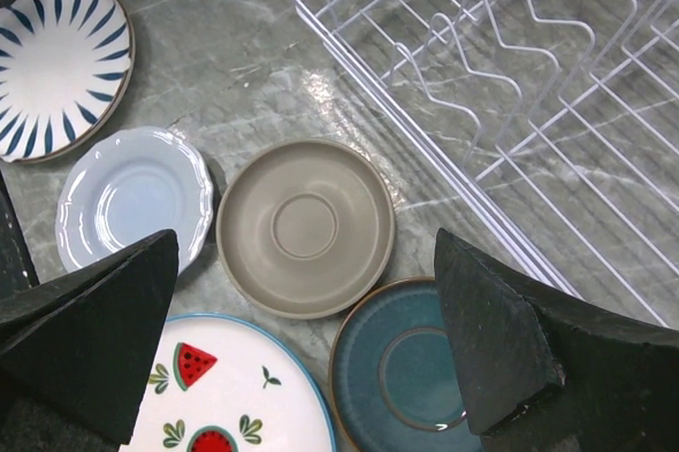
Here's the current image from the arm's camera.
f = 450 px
Prompt: Checking alignment with the striped plate at (46, 70): does the arm go left or right?
Response: Left.

Prompt: how far forward must the claw go to be level with the taupe plate at (306, 220)
Use inches.
Response: 5.2 inches.

Prompt: If we only count the gripper's forward direction, how far is the striped plate at (46, 70) from the fingertips? Use inches.
Response: 11.9 inches.

